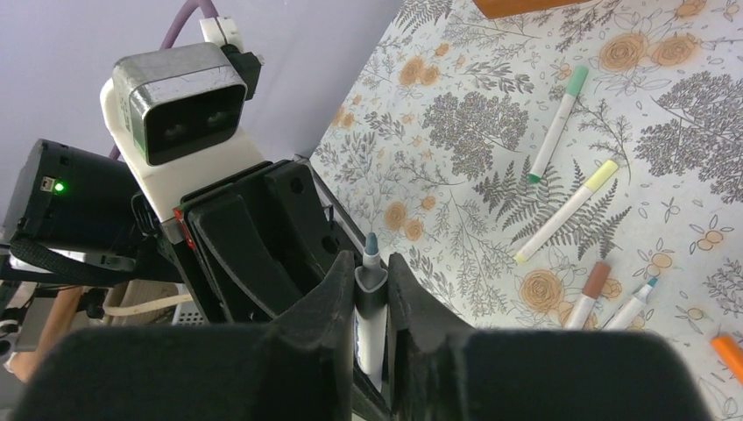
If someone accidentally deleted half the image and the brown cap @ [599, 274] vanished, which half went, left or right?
Right
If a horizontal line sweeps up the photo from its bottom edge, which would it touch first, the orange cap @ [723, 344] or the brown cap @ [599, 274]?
The orange cap
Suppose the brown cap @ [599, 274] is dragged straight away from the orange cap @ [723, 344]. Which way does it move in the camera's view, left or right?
Left
